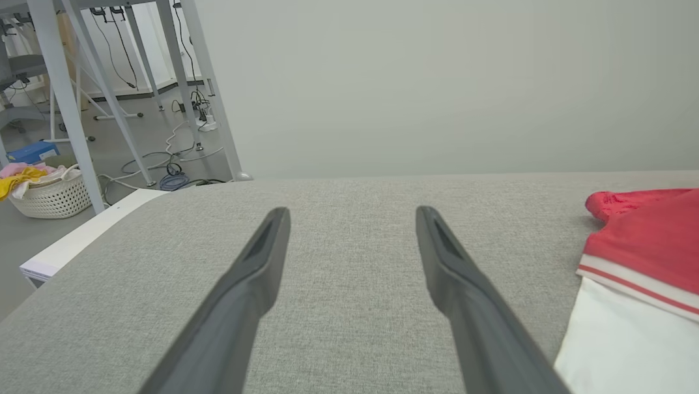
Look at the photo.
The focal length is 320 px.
Operator: From the camera, how far is point (570, 312)?
Robot: Roughly 8.5 inches
Operator: Say the depth of point (382, 81).
Robot: Roughly 22.7 inches
Operator: distance camera point (614, 66)
Robot: Roughly 20.3 inches
Operator: Can you tell if point (377, 308) is more than 5 inches away from the camera?
Robot: Yep
Operator: For the log: distance between point (382, 81) and point (493, 121)?
Robot: Roughly 8.5 inches
Operator: What depth does the camera see point (686, 71) at?
Robot: Roughly 19.8 inches
